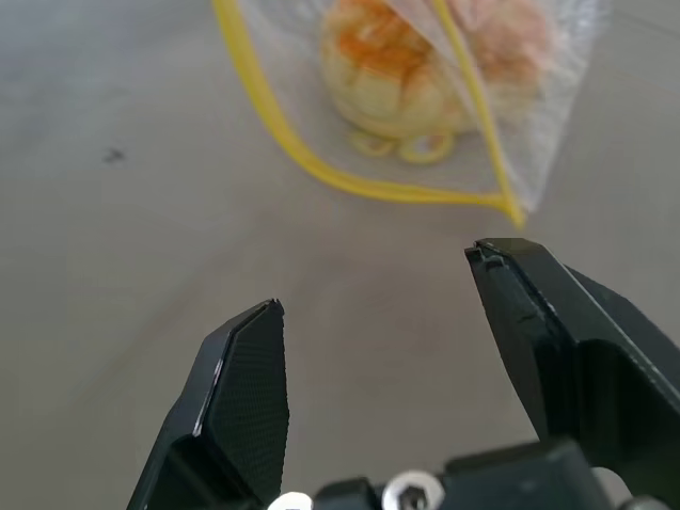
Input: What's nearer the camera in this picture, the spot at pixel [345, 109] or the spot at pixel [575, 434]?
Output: the spot at pixel [575, 434]
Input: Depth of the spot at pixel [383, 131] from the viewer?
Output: ~0.190 meters
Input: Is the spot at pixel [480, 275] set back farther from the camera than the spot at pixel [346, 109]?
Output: no
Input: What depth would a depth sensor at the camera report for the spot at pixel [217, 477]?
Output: ~0.064 meters
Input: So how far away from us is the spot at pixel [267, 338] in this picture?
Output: ~0.093 meters
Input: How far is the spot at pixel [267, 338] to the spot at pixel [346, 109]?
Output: ~0.130 meters
